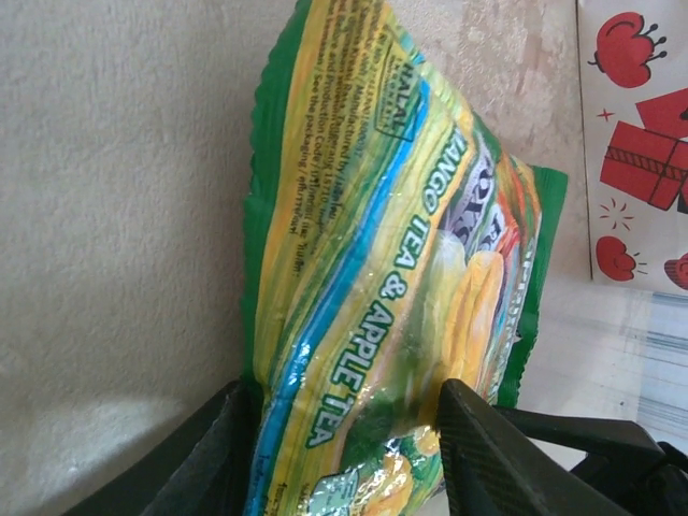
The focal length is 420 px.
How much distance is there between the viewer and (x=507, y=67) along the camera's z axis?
177 millimetres

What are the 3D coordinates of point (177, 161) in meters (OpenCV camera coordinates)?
(-0.031, -0.018, 0.081)

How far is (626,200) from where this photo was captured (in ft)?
0.881

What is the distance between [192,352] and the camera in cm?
8.8

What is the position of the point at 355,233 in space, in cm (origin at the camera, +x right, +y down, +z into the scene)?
(0.3, -0.4, 7.2)

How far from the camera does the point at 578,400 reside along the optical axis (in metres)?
0.351

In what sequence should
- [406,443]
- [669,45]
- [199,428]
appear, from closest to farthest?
1. [199,428]
2. [406,443]
3. [669,45]

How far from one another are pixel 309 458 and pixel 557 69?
9.18 inches

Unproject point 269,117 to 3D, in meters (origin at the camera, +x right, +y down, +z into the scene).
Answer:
(-0.012, -0.024, 0.074)

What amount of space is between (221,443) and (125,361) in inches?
0.94

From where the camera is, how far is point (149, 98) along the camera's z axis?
76mm

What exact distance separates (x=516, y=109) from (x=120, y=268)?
0.586ft

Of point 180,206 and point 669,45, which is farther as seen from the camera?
point 669,45

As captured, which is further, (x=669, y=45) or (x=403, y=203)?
(x=669, y=45)

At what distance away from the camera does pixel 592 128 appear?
25.9 cm

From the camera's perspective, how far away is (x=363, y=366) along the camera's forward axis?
0.078 metres

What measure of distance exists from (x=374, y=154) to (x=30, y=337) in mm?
64

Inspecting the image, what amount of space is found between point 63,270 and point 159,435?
0.039 m

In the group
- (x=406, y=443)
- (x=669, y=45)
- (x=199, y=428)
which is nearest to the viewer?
(x=199, y=428)

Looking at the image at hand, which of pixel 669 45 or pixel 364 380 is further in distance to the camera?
pixel 669 45

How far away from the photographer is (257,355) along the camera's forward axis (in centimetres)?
7.7

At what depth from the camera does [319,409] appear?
0.244 ft

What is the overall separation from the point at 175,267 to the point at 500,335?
0.307ft
